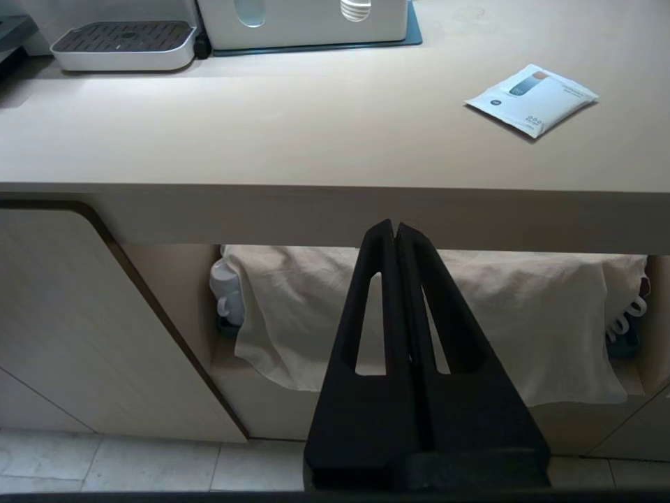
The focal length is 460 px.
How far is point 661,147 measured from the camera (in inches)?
18.26

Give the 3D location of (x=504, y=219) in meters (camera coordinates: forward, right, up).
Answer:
(0.470, 0.177, 0.033)

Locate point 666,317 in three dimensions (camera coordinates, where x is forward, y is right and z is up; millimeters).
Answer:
(727, 550, -110)

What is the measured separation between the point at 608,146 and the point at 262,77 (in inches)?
16.80

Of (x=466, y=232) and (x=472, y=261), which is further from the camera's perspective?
(x=472, y=261)

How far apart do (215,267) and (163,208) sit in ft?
1.033

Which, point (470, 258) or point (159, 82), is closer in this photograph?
point (159, 82)

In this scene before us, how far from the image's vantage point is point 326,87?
1.910 feet

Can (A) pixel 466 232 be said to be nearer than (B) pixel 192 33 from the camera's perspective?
Yes

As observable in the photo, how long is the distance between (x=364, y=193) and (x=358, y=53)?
0.277 meters

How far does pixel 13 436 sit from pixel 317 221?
1259mm

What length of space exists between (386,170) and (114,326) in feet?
1.695

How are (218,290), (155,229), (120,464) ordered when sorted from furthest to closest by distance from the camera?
(120,464), (218,290), (155,229)

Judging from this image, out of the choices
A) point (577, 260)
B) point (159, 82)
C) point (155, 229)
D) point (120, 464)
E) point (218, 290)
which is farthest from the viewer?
point (120, 464)

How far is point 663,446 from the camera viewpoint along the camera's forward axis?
3.197 ft

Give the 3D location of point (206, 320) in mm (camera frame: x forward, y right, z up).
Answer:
(843, -236, -126)

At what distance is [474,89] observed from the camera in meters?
0.556

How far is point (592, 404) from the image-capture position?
0.833 meters

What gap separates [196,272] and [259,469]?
2.044 feet

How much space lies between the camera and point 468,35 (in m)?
0.650

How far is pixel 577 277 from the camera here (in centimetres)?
72.0

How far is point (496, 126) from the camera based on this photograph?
19.87 inches

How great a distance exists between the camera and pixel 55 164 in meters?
0.519
